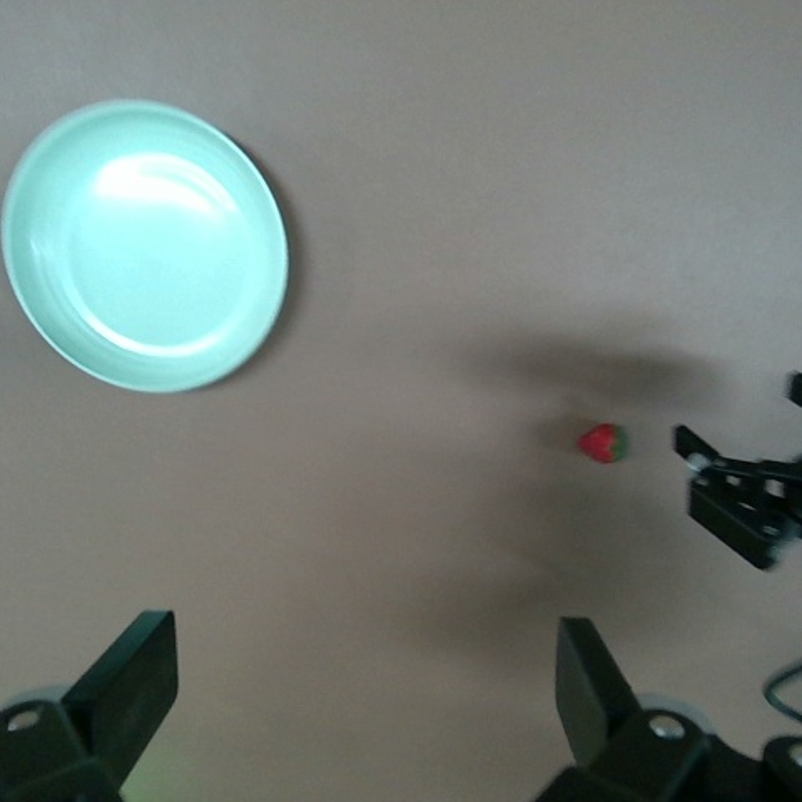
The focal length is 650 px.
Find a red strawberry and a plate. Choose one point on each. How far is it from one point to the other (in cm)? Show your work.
Red strawberry: at (605, 443), depth ≈ 50.2 cm
Plate: at (144, 243), depth ≈ 47.3 cm
Gap across the image ≈ 37.7 cm
Depth gap = 50.2 - 47.3 = 2.9 cm
Distance = sqrt(gap across the image^2 + depth gap^2) = sqrt(37.7^2 + 2.9^2) = 37.8 cm
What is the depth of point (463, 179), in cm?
47.5
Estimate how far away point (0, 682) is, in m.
0.570
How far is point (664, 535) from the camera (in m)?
0.552
